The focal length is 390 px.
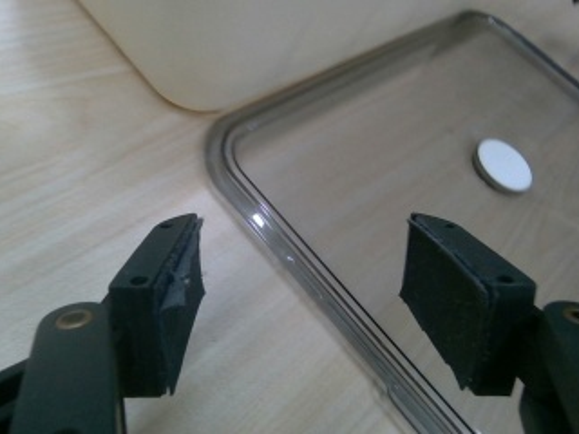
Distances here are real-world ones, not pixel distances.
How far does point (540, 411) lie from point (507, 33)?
0.364m

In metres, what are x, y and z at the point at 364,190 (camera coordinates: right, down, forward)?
(0.036, -0.013, 0.194)

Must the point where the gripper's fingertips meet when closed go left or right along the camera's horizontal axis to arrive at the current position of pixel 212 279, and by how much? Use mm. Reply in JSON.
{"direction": "left", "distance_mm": 32}

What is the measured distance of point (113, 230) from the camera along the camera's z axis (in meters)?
0.142

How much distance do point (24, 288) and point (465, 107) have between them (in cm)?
26.2

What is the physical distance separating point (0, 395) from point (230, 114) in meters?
0.151

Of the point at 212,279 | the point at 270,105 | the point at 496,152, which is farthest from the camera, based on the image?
the point at 496,152

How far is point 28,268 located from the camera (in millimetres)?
126

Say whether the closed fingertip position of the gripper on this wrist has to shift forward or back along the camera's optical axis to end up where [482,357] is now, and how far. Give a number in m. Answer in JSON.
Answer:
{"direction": "back", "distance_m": 0.040}

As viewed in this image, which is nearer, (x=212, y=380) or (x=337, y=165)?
(x=212, y=380)

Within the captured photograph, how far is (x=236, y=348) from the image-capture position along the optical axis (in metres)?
0.137

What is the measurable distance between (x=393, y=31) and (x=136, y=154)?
185 mm

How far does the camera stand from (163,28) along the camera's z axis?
0.145 meters

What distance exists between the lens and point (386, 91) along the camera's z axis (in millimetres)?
240

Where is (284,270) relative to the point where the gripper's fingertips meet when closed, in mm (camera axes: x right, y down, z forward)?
(-5, 14, 44)

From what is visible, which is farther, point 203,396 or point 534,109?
point 534,109

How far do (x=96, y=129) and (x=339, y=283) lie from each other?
12.0 centimetres

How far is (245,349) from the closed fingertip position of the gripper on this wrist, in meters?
0.050

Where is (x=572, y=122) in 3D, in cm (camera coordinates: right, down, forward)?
(20.8, -7.0, 30.0)

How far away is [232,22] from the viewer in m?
0.138

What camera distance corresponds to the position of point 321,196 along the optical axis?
183 millimetres

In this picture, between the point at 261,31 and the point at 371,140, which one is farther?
the point at 371,140

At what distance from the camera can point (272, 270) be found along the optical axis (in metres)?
0.156

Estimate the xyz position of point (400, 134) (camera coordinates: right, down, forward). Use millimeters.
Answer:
(62, -46, 225)

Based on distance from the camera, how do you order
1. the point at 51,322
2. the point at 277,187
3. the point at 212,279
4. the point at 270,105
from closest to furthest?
the point at 51,322
the point at 212,279
the point at 277,187
the point at 270,105

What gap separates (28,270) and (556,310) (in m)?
0.144

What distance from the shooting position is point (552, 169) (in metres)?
0.259
